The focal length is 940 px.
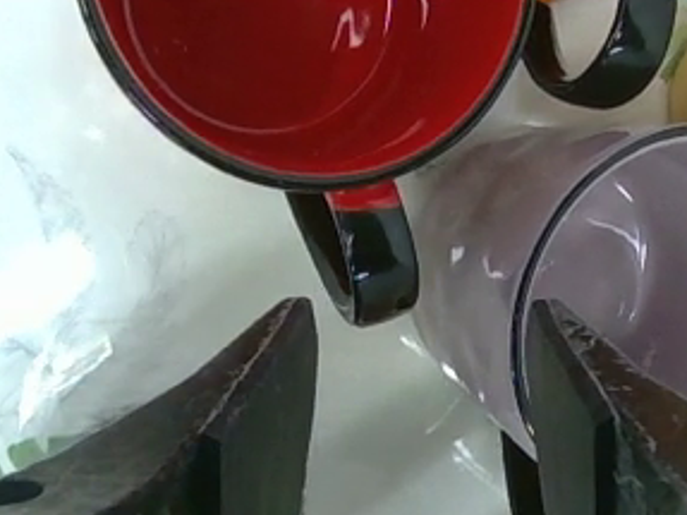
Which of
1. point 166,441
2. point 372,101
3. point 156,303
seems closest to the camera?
point 166,441

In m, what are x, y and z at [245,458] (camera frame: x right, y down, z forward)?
(-0.009, 0.020, 0.094)

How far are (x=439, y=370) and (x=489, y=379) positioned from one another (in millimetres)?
73

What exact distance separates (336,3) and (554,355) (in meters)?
0.15

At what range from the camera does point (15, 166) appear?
0.25 m

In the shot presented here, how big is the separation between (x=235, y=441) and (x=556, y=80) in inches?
6.20

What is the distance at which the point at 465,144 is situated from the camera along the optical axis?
10.77 inches

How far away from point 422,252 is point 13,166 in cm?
11.3

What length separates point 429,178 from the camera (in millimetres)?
273

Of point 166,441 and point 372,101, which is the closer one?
point 166,441

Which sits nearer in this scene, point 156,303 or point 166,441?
point 166,441

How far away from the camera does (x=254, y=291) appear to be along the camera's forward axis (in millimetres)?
268

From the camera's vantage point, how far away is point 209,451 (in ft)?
0.29

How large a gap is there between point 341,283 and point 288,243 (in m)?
0.06

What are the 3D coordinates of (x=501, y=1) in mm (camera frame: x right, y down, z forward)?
(33, -53, 191)

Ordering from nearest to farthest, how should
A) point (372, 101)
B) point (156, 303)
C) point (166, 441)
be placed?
point (166, 441) → point (372, 101) → point (156, 303)

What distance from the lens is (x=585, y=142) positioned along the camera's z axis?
0.693 feet

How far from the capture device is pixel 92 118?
25.1 centimetres

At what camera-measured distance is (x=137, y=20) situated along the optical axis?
22.8 centimetres

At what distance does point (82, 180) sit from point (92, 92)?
0.077 ft

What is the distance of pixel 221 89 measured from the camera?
9.55 inches

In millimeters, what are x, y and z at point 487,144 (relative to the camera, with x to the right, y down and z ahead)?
(42, -33, 268)
